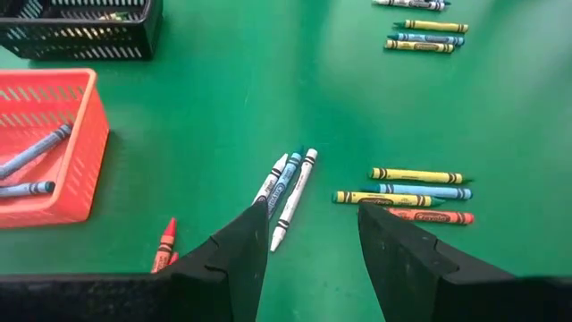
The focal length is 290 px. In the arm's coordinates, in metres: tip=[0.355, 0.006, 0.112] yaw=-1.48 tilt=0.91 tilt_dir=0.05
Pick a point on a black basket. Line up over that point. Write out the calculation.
Black basket: pixel (80, 32)
Going straight down, the gripper lands at: (294, 276)
Offset right in the image ≈ -0.197 m
Offset up in the image ≈ 0.199 m
Image right, in the arm's axes = (cos(yaw), sin(yaw)) = (cos(-1.48), sin(-1.48)) = (0.091, -0.996)
Image up, in the arm's axes = (-sin(yaw), cos(yaw)) = (0.996, 0.091)
Move = offset right · image right + offset up · image up = -0.197 · (0.091, -0.996) + 0.199 · (0.996, 0.091) = (0.180, 0.214) m
Goal = tip + move = (0.355, 0.006) + (0.180, 0.214) = (0.535, 0.220) m
Length of the move = √(0.180² + 0.214²) = 0.280 m
Lined up before moving (within 0.02 m)? 0.280 ≥ 0.02, so no
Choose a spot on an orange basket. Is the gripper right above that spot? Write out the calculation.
Orange basket: pixel (76, 147)
Going straight down, the gripper lands at: (294, 276)
Offset right in the image ≈ -0.146 m
Offset up in the image ≈ 0.068 m
Image right, in the arm's axes = (cos(yaw), sin(yaw)) = (cos(-1.48), sin(-1.48)) = (0.091, -0.996)
Image up, in the arm's axes = (-sin(yaw), cos(yaw)) = (0.996, 0.091)
Move = offset right · image right + offset up · image up = -0.146 · (0.091, -0.996) + 0.068 · (0.996, 0.091) = (0.054, 0.152) m
Goal = tip + move = (0.355, 0.006) + (0.054, 0.152) = (0.409, 0.158) m
Length of the move = √(0.054² + 0.152²) = 0.161 m
Lined up (within 0.02 m)? 0.161 ≥ 0.02, so no
